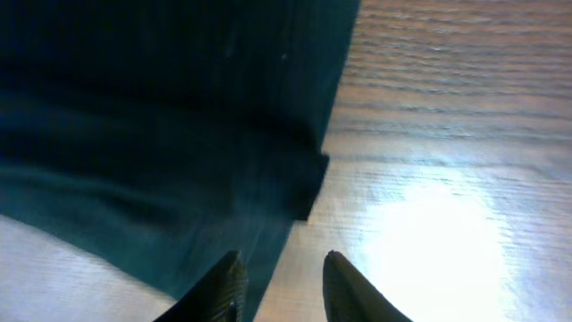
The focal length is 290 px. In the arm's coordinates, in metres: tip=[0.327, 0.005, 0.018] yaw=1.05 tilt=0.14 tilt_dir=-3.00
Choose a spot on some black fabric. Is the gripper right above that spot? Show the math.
Black fabric: pixel (167, 94)
Where the gripper would land: (289, 222)
Gap right in the picture ≈ -0.047 m
Gap up in the picture ≈ 0.052 m
Picture right, in the arm's axes = (cos(yaw), sin(yaw)) = (cos(1.05), sin(1.05)) = (0.498, 0.867)
Picture up, in the arm's axes = (-sin(yaw), cos(yaw)) = (-0.867, 0.498)
Move = gap right × picture right + gap up × picture up = -0.047 × (0.498, 0.867) + 0.052 × (-0.867, 0.498) = (-0.068, -0.015) m
New position = tip + move = (0.327, 0.005) + (-0.068, -0.015) = (0.259, -0.010) m
Length of the move = √((-0.068)² + (-0.015)²) = 0.070 m
Lined up (within 0.02 m)? 0.070 ≥ 0.02, so no
